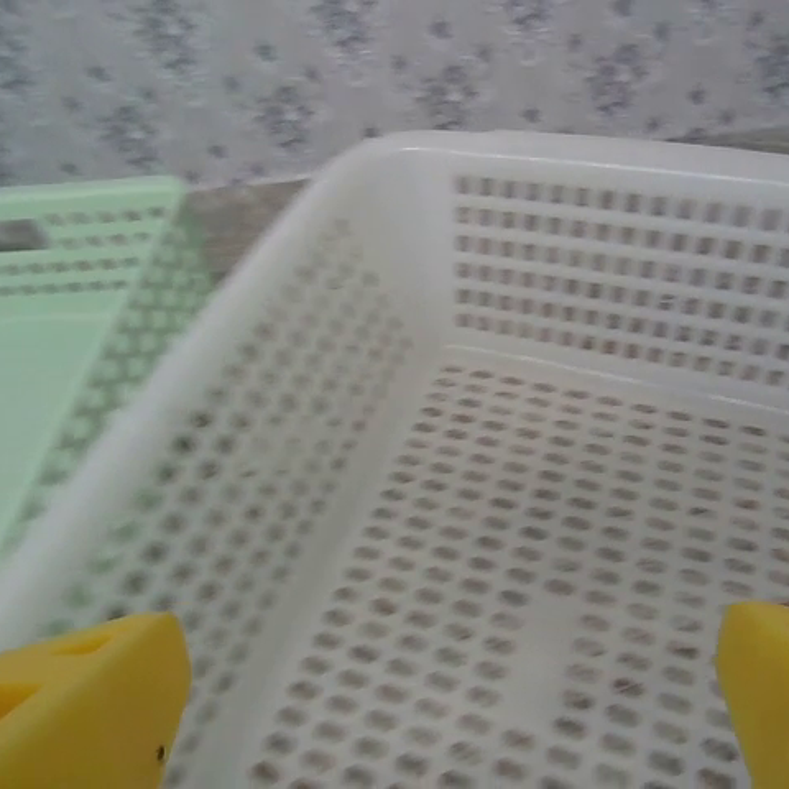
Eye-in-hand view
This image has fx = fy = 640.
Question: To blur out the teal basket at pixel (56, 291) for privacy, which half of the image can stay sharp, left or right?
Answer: right

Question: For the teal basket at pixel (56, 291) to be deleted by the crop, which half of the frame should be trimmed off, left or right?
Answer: left

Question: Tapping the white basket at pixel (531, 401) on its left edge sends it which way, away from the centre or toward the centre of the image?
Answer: away from the centre

